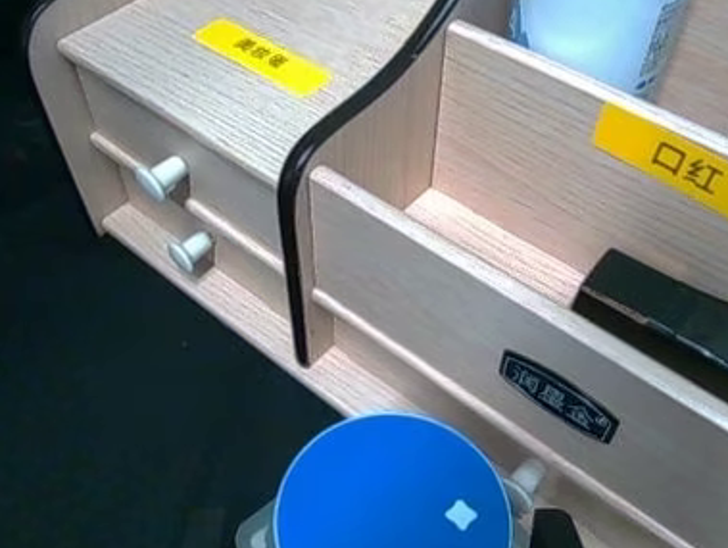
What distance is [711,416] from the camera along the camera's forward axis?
14.7 cm

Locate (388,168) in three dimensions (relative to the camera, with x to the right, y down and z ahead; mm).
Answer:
(7, -31, 223)

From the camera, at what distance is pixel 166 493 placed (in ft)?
0.748

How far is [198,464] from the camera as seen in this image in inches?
9.25

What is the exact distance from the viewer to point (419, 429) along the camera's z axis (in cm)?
18.3

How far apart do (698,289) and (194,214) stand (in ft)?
0.503

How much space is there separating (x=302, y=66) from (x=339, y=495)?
0.423 ft

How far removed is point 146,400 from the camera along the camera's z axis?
249 millimetres

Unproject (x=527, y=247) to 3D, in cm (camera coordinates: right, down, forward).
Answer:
(5.0, -0.8, 23.4)

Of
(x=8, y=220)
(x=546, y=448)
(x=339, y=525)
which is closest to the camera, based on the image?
(x=339, y=525)

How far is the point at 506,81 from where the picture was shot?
204mm

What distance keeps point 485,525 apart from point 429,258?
62 millimetres

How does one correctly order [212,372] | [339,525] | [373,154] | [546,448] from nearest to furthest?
1. [339,525]
2. [546,448]
3. [373,154]
4. [212,372]

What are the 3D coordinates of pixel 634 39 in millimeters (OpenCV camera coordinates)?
(68, -59, 193)

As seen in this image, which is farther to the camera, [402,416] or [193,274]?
[193,274]

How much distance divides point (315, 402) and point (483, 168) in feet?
0.304

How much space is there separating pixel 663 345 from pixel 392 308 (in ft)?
0.227

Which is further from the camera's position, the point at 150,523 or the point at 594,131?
the point at 150,523

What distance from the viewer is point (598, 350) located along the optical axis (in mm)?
158

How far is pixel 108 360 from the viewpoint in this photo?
259mm

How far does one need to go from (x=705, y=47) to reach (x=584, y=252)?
0.231 feet

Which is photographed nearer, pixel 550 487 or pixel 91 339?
pixel 550 487

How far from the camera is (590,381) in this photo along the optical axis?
0.539 feet
